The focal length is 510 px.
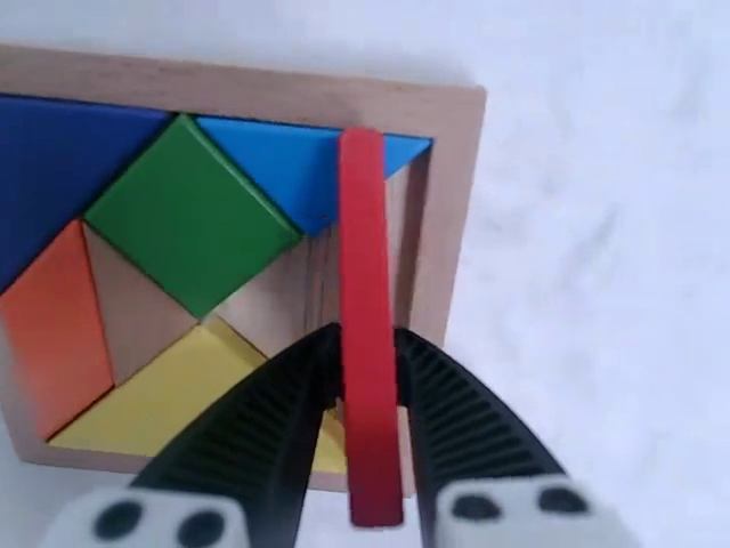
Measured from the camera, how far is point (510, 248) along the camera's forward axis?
0.417 feet

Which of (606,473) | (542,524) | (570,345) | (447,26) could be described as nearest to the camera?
(542,524)

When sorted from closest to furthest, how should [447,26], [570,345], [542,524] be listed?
[542,524]
[447,26]
[570,345]

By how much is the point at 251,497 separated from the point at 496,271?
0.258 feet

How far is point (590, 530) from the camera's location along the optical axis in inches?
2.81

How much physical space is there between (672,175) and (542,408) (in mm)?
71

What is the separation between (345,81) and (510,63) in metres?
0.04

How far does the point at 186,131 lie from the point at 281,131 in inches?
0.79

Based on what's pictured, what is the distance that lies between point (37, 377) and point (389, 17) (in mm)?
131

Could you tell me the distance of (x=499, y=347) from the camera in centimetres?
14.0

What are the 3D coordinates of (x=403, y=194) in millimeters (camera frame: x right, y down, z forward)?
(6, -18, 119)

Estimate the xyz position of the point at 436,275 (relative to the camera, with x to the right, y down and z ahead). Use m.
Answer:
(0.014, 0.000, 0.126)

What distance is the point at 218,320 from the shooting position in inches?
5.41

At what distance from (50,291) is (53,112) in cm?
4.5

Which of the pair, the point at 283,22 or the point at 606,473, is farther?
the point at 606,473

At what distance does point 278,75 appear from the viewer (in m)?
0.11

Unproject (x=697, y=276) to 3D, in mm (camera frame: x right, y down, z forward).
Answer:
(79, 1, 128)

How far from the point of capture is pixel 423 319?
13.2 centimetres

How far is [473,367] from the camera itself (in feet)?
0.47

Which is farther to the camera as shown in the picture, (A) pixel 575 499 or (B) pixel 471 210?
(B) pixel 471 210

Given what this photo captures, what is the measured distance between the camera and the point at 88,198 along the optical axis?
4.68 inches

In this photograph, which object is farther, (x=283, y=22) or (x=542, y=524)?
(x=283, y=22)

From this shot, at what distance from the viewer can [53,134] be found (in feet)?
0.37
